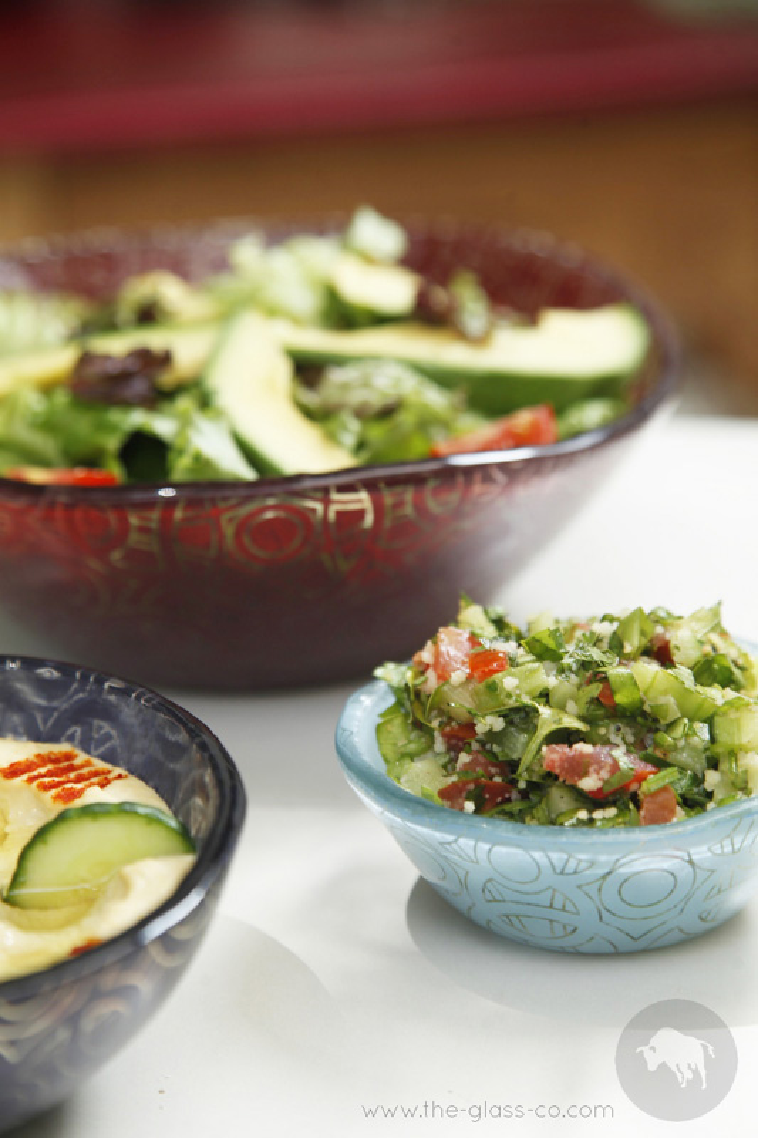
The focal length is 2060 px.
Between the spot at pixel (583,803) and the diced tomato at (505,433), the one closer to the camera is the spot at pixel (583,803).
The image puts the avocado slice at (499,357) at a depth of 21.3 in.
The spot at pixel (445,757) lies at roughly 14.8 in from the camera.
As far as I can tell, the spot at pixel (39,256) is 24.9 in from the camera.
From the avocado slice at (499,357) to the diced tomato at (505,433) it is 2.0 in.
Measured from the camera, the spot at pixel (344,922) is 15.4 in away.
Going straight from the spot at pixel (39,256) to the spot at pixel (445,757) covers 12.2 in.
